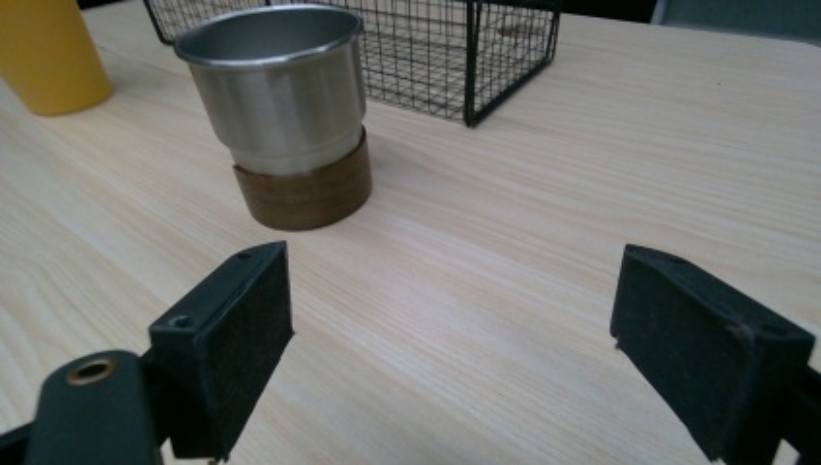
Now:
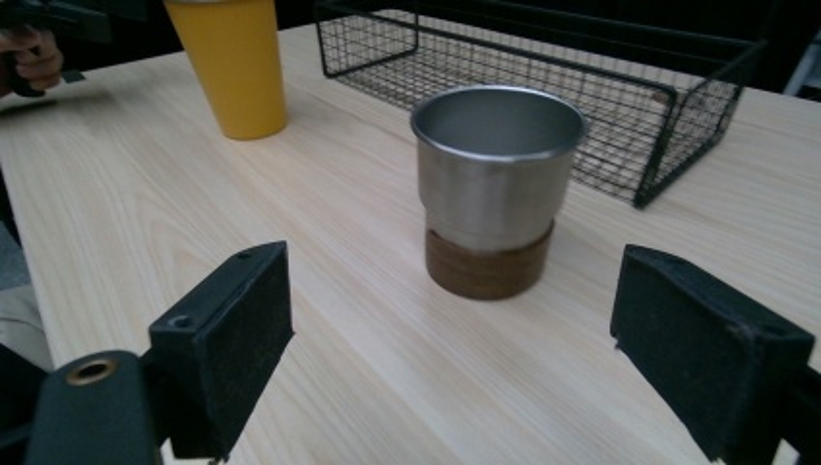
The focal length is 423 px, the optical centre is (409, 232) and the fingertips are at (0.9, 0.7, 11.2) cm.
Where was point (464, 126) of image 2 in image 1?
[244, 44]
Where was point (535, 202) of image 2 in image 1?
[332, 106]
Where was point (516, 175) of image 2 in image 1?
[299, 78]
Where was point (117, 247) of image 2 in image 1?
out of view
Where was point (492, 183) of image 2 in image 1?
[278, 93]
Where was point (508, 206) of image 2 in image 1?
[303, 115]
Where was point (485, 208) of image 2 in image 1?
[280, 124]
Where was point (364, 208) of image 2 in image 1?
[192, 164]
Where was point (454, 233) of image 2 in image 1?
[263, 163]
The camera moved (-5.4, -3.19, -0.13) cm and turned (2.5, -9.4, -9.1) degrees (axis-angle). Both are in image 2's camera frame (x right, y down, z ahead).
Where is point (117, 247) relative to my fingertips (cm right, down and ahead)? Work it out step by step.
In image 1: out of view, so can't triangulate
Depth by eye ≈ 25.7 cm
Right of the camera ≈ -18.0 cm
Down from the camera ≈ 0.9 cm
From the fingertips = (right, down, depth) − fingertips = (-18.0, 0.9, 25.7) − (0.9, 0.7, 11.2) = (-18.9, 0.2, 14.5) cm
Is that point where the fingertips would close? no
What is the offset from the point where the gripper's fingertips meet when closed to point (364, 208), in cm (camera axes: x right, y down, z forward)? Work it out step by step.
In image 1: (192, 164)
Lens distortion: small
Corrected for the turn = (192, 164) rotated by (-2.5, 9.4, 9.1) degrees = (285, 161)
Parallax in x = 285 − 364 = -79 px
Pixels from centre = 285 − 409 = -124 px
Depth = (focal length × move right − pixels from centre × move ahead) ÷ parallax = (423 × (-5.4) − (-124) × (-0.13)) ÷ (-79) = (-2284.2 − 16.12) ÷ (-79) = -2300.32 ÷ (-79) = 29.1 cm
Right of the camera = (x − centre x) × depth ÷ focal length = (364 − 409) × 29.1 ÷ 423 = -3.1 cm
Down from the camera = (y − centre y) × depth ÷ focal length = (208 − 232) × 29.1 ÷ 423 = -1.7 cm
From the fingertips = (right, down, depth) − fingertips = (-3.1, -1.7, 29.1) − (0.9, 0.7, 11.2) = (-4.0, -2.4, 17.9) cm
Is that point where the fingertips would close? no
